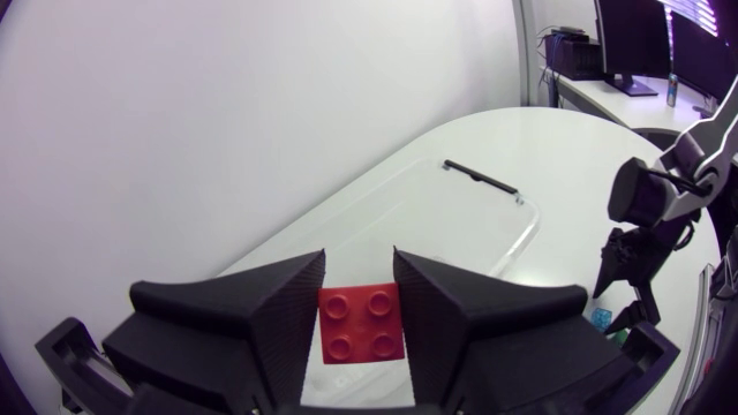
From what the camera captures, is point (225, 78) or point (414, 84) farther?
point (414, 84)

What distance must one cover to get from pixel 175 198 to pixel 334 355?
1.630 ft

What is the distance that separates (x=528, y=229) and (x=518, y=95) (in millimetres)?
1351

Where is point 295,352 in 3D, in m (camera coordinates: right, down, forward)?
(-0.019, 0.049, 0.066)

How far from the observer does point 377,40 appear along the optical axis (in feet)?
1.918

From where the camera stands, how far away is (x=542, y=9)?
4.061 feet

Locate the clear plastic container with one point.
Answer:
(490, 231)

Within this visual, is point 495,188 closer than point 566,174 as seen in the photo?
Yes

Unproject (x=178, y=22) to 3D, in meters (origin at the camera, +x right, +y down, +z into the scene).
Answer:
(-0.323, -0.297, 0.314)

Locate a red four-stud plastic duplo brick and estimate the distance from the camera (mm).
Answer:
[360,325], 89 mm

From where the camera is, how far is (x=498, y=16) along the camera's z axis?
34.49 inches

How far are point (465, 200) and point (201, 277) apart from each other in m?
0.609

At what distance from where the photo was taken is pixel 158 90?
0.344 metres

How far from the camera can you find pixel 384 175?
0.650m

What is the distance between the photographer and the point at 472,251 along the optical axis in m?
0.402

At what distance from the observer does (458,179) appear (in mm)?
302

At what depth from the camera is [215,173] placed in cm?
46.9

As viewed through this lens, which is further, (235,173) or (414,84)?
(414,84)

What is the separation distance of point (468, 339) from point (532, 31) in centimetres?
97.0
